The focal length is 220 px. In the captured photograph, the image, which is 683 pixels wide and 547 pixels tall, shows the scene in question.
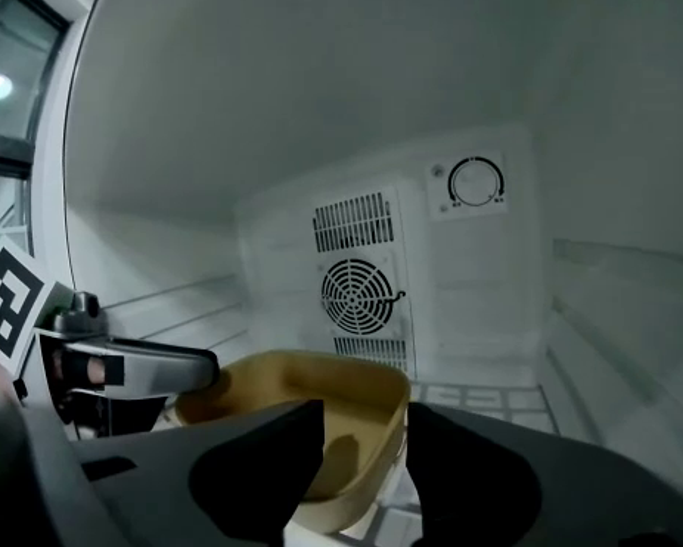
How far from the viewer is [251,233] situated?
300 millimetres

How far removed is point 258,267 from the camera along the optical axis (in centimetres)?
30.3

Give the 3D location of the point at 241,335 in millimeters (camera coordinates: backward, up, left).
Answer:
(-298, -86, 144)

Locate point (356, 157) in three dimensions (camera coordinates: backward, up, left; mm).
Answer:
(-203, 112, -13)

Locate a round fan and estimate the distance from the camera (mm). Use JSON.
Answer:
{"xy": [360, 294], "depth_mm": 217}

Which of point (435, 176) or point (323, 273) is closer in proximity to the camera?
point (435, 176)

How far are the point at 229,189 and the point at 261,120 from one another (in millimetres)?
130

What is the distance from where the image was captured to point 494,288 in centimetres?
16.4

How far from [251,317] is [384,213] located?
239 mm

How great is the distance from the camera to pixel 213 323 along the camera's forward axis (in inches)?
10.42

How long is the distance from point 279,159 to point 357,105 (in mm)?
95

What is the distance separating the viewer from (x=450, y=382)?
19.5cm

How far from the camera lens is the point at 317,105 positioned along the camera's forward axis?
12.5 centimetres

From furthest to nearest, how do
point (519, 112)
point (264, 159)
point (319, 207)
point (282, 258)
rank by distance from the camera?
point (282, 258) → point (319, 207) → point (264, 159) → point (519, 112)

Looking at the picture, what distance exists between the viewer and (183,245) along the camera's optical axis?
0.241 meters

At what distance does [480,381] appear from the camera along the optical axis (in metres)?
0.178

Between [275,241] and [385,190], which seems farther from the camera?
[275,241]

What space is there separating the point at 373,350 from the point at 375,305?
0.185ft

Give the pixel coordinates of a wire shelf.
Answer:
[486, 401]
